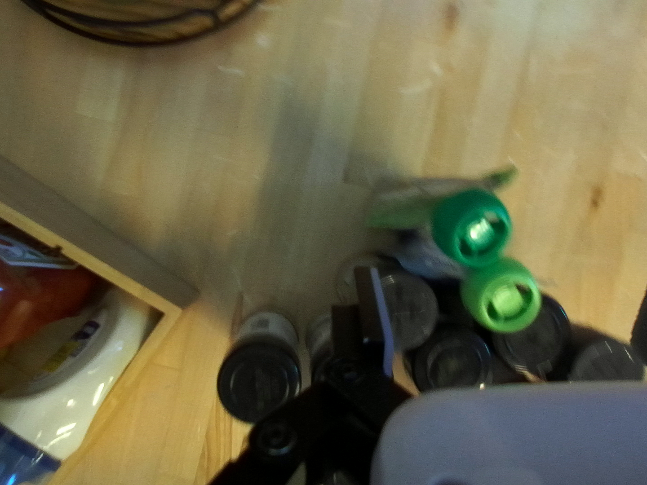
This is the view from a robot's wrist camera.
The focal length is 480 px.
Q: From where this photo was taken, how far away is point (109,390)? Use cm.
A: 26.7 cm
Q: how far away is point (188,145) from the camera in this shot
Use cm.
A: 33.9 cm
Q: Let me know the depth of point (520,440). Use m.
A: 0.072 m
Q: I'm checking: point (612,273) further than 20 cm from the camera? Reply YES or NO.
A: YES
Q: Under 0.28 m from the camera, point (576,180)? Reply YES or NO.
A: NO
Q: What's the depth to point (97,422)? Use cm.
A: 27.5 cm
